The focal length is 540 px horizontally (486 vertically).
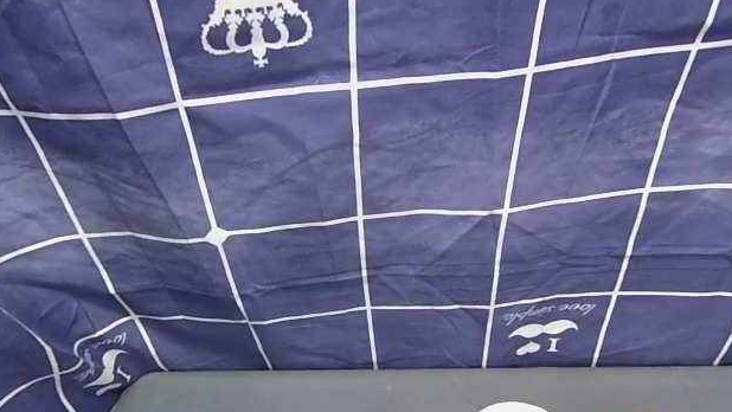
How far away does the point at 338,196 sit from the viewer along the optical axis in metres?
0.56

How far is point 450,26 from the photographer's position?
0.47 metres

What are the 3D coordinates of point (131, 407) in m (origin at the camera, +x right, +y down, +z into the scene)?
(-0.320, 0.304, 0.711)

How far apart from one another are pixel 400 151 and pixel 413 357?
347 mm

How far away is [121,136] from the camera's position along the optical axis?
1.625 feet

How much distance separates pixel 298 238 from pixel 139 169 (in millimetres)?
173

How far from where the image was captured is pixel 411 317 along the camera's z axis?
2.219 ft

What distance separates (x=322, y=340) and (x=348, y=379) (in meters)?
0.08

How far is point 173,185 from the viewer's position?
53.0 centimetres

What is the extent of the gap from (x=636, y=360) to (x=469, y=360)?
9.13 inches

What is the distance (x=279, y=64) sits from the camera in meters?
0.48

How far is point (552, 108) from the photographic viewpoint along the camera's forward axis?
20.00 inches

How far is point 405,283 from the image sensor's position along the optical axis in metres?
0.64

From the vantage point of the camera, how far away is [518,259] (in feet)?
1.99

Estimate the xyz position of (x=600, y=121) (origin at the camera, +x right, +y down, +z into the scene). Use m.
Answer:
(0.222, -0.087, 0.528)

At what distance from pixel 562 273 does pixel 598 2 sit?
1.032 feet

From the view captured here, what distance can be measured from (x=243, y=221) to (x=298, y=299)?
0.14m

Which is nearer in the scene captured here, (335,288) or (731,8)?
(731,8)

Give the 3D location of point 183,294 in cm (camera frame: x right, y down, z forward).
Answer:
(-22.2, 12.0, 65.4)
